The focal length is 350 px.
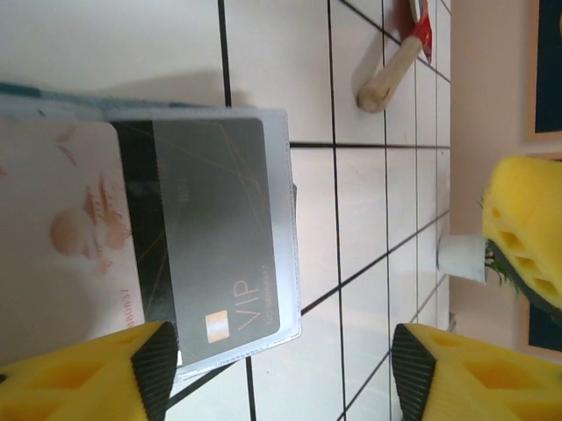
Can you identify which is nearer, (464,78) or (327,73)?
(327,73)

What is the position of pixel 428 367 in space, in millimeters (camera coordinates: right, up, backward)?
(32, -33, -74)

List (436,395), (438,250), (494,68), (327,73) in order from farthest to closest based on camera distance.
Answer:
(494,68) → (438,250) → (327,73) → (436,395)

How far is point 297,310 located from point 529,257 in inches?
3.58

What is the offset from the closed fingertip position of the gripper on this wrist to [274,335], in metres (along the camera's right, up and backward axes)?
(-0.003, -0.016, -0.049)

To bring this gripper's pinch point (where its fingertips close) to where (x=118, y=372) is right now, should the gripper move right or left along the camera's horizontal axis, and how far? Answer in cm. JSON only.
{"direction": "left", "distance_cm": 3.2}

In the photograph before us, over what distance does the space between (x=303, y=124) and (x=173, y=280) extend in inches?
4.93

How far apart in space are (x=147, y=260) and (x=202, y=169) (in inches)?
1.38

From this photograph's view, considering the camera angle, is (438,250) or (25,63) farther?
(438,250)

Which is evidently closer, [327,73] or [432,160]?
[327,73]

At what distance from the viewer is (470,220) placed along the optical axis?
1.953 feet

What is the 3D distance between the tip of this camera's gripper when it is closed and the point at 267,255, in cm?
4.8

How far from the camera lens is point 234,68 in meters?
0.157

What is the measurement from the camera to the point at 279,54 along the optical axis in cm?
18.4

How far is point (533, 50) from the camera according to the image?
51.9cm

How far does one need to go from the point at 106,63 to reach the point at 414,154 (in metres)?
0.350

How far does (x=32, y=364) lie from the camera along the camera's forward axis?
0.069 meters

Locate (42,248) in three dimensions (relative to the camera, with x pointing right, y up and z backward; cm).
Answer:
(-6.1, -0.9, -8.8)

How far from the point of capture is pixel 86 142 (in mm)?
96

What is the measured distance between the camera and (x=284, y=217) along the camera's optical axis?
0.140 metres

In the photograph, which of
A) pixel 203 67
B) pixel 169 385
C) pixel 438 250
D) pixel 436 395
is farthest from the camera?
pixel 438 250

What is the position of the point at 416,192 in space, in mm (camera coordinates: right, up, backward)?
(160, 23, -403)

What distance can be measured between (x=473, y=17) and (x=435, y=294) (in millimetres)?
442

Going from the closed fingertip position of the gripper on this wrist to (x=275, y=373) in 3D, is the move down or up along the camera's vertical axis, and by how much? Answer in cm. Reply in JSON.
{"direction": "down", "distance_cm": 5.4}

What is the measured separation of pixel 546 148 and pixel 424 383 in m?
0.601

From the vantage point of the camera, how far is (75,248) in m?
0.095

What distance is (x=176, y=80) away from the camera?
132mm
